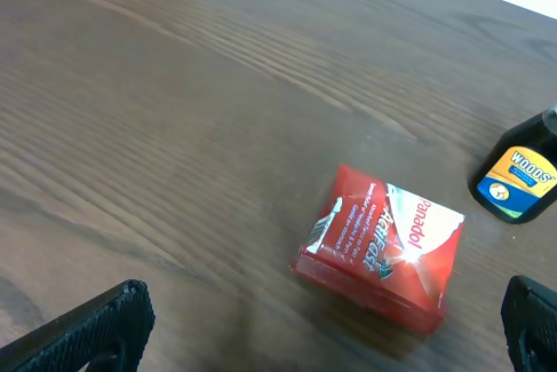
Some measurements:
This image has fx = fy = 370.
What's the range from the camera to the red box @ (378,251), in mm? 203 millimetres
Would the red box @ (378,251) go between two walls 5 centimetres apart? nope
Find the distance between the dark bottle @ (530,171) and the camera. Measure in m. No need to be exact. 0.23 metres
